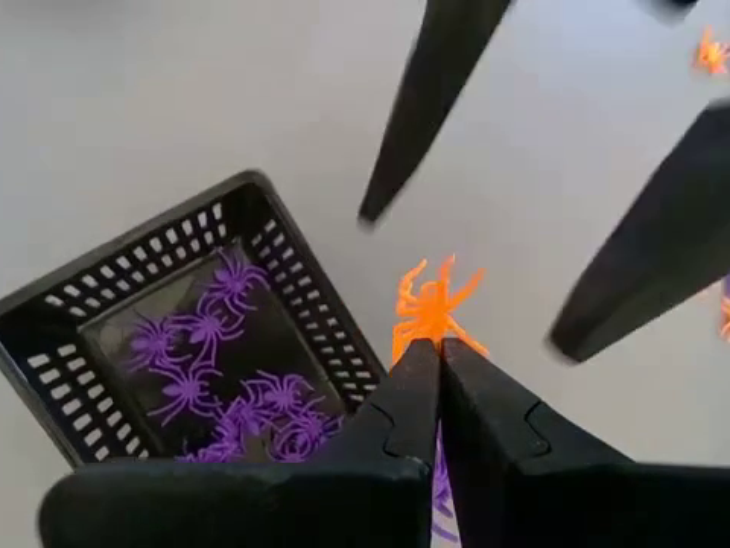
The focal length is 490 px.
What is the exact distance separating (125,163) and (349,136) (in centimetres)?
11.3

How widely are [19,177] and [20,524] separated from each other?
0.499 ft

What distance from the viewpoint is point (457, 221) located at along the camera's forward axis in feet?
0.925

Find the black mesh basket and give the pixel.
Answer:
(280, 259)

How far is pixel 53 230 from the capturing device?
226 mm

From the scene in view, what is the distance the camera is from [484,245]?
0.285 metres

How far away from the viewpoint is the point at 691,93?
34.0 centimetres

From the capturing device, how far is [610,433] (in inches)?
11.70

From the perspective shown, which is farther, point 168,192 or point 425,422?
point 168,192

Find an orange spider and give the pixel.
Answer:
[432, 305]

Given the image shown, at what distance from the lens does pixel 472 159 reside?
28.8 cm

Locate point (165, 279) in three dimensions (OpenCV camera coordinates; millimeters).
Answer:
(-96, 3, 238)

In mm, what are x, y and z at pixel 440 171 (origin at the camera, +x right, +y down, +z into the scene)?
(43, -59, 283)

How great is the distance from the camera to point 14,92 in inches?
8.89

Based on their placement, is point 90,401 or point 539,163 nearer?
point 90,401

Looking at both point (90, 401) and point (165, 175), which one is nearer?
point (90, 401)

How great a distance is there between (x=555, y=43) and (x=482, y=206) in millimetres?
121

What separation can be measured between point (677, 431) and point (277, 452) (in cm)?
25.5

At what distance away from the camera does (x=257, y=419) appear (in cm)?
24.2
